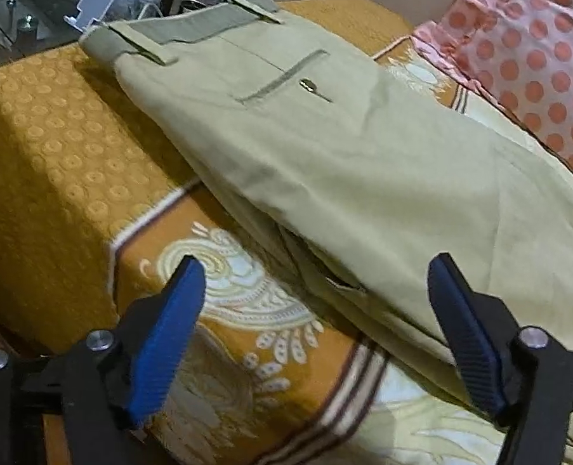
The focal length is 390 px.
Prompt: Distance from camera to the beige pants at pixel (356, 156): does it exceed 36 centimetres?
Response: no

Prompt: distance from the beige pants at pixel (356, 156) to the orange bedspread at pixel (52, 144)? Tell me briefly.
Response: About 13.7 centimetres.

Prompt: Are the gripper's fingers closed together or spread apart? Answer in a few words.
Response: Spread apart

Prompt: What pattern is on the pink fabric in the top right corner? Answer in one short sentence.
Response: It has a pattern of darker round dots.

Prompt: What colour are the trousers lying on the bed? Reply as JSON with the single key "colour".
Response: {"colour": "beige"}

